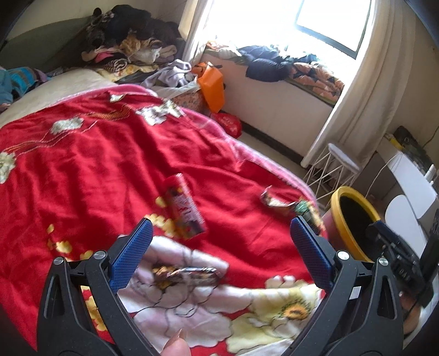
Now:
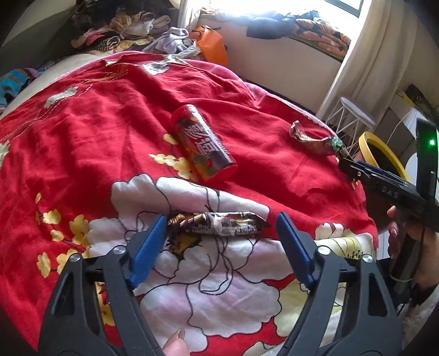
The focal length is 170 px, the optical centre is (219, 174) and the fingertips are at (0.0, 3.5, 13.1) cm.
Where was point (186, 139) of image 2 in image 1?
[173, 207]
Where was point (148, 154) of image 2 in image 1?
[144, 215]
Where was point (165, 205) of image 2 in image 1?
[154, 257]
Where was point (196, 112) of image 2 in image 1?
[183, 182]
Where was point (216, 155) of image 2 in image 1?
[193, 223]
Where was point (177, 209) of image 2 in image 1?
[162, 261]
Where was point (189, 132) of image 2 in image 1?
[175, 201]
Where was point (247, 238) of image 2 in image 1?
[208, 285]
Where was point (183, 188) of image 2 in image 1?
[167, 247]
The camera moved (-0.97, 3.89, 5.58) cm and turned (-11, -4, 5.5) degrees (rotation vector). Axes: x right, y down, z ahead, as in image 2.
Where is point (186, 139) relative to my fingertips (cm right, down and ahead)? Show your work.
Same point in image 1: (173, 207)
Lens distortion: too large to triangulate
Depth by eye ≈ 16.1 cm
Right of the camera = (x − centre x) × depth ÷ focal length = (186 − 219) × 16.1 ÷ 170 = -3.1 cm
Down from the camera = (y − centre y) × depth ÷ focal length = (139 − 174) × 16.1 ÷ 170 = -3.3 cm
Offset = (right, down, depth) − fingertips = (-3.1, -3.3, 16.1) − (0.0, 3.5, 13.1) = (-3.1, -6.8, 3.0) cm
If I closed now, would that point be between the fingertips? no
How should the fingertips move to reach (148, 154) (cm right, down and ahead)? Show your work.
Same point in image 1: (144, 215)
Lens distortion: too large to triangulate
Depth by eye ≈ 14.4 cm
Right of the camera ≈ -6.4 cm
Down from the camera ≈ -1.8 cm
Offset = (right, down, depth) − fingertips = (-6.4, -1.8, 14.4) − (0.0, 3.5, 13.1) = (-6.4, -5.3, 1.3) cm
If I closed now, would that point be between the fingertips? no
